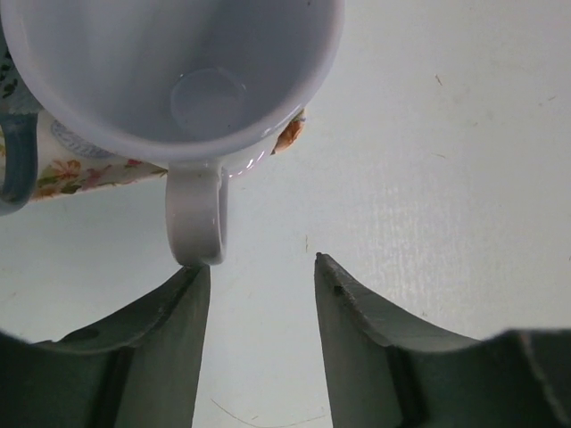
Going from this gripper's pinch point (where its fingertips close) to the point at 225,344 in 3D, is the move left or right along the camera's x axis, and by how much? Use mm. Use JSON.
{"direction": "left", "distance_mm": 26}

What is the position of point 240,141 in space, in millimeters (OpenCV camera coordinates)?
(-11, -18, 95)

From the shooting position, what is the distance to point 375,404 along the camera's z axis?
0.069 metres

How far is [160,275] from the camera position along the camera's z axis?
0.208m

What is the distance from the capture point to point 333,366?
110 millimetres

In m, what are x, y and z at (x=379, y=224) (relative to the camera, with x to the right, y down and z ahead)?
(0.054, 0.006, 0.223)

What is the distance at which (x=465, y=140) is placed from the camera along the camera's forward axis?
22.3 cm

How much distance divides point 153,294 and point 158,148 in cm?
3.9

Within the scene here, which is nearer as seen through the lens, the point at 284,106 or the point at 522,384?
the point at 522,384

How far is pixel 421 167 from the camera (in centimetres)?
22.1

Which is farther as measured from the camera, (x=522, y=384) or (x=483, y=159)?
(x=483, y=159)

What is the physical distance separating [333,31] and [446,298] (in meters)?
0.191

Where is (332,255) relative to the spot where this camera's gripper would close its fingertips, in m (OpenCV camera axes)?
(0.036, 0.004, 0.073)

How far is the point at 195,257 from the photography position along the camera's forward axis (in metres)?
0.112

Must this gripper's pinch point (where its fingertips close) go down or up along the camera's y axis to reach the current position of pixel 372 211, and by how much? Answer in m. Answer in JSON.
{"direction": "up", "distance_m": 0.020}

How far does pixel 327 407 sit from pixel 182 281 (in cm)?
16.9

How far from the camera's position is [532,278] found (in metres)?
0.243

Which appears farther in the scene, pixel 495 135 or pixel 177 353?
pixel 495 135

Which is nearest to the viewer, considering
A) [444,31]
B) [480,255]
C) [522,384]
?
[522,384]

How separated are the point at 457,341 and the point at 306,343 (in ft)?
0.541

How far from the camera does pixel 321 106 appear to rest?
8.17 inches

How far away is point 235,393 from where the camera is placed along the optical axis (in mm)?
226

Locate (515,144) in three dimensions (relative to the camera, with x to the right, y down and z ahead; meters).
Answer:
(0.133, -0.040, 0.228)

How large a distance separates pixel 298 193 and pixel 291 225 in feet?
0.060

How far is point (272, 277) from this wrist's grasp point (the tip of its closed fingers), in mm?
71

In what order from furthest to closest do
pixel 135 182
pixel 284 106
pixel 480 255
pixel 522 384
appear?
pixel 480 255
pixel 135 182
pixel 284 106
pixel 522 384

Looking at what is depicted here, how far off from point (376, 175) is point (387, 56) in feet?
0.209
